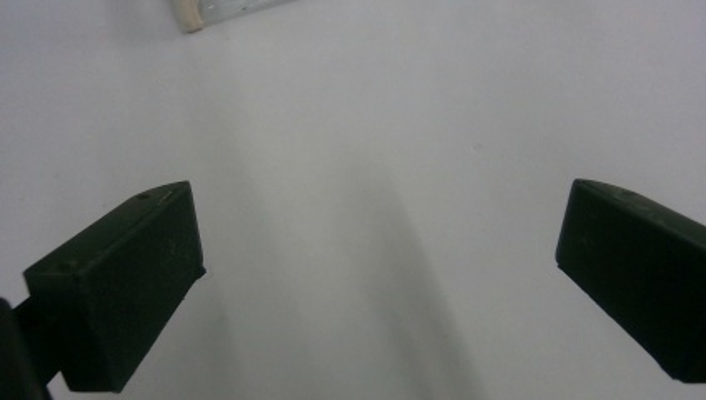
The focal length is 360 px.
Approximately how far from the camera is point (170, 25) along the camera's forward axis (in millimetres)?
202

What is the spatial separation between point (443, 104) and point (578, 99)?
0.073 meters

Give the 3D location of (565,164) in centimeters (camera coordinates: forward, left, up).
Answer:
(18.2, -10.8, 1.8)

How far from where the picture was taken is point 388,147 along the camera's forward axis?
0.183m

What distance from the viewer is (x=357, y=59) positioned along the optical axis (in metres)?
0.197

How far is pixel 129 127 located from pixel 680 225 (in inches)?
8.45

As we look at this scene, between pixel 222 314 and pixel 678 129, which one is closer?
pixel 222 314

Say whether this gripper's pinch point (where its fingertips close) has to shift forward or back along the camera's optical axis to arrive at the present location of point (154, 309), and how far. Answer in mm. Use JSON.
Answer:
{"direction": "back", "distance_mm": 41}

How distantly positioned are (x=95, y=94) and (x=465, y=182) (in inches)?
7.74

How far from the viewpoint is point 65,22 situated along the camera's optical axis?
0.201 m

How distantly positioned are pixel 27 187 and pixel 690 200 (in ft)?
1.063

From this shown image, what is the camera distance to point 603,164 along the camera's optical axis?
0.182 m

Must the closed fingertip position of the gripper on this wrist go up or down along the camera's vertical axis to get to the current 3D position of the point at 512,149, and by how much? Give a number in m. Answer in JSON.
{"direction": "up", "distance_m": 0.032}

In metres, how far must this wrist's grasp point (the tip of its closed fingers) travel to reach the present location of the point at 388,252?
0.059

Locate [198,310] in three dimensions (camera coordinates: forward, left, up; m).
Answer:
(0.159, 0.068, -0.049)

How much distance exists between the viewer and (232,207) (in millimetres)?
173

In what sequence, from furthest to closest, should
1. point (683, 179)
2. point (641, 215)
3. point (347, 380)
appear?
1. point (683, 179)
2. point (347, 380)
3. point (641, 215)

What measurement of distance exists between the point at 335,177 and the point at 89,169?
12.2 cm

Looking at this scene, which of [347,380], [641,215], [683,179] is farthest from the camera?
[683,179]

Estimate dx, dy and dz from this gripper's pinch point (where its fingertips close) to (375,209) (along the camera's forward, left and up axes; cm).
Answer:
(6.1, -0.2, 0.2)

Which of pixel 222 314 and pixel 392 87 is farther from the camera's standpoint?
pixel 392 87

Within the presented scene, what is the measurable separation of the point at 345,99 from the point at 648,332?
0.513 ft

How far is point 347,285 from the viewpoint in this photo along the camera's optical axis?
6.44 inches

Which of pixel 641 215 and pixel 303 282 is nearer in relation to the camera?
pixel 641 215

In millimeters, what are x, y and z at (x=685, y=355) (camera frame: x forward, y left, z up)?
(64, -59, -28)

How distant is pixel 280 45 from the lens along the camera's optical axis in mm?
199

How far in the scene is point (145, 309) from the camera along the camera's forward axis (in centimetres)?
6.8
